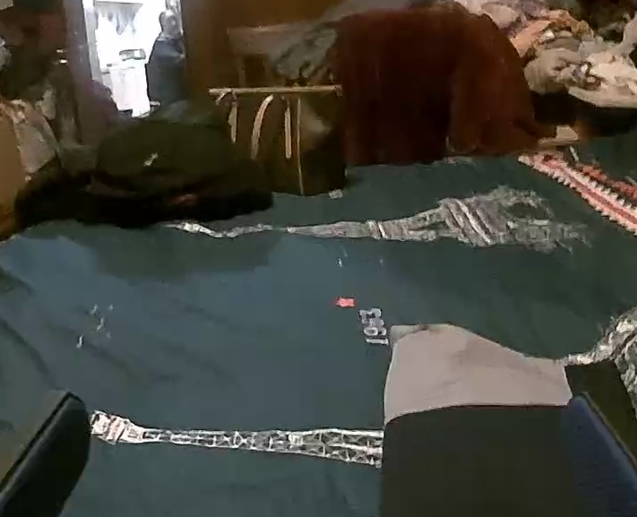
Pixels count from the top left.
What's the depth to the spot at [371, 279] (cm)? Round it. Depth: 80 cm.
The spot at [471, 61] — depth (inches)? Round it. That's 58 in.
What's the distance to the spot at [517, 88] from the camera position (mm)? The depth is 1484 mm.
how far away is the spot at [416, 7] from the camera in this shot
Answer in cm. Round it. 150 cm, roughly.
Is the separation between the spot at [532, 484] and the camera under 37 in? Yes.
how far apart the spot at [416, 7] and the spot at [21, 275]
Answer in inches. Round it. About 51 in.
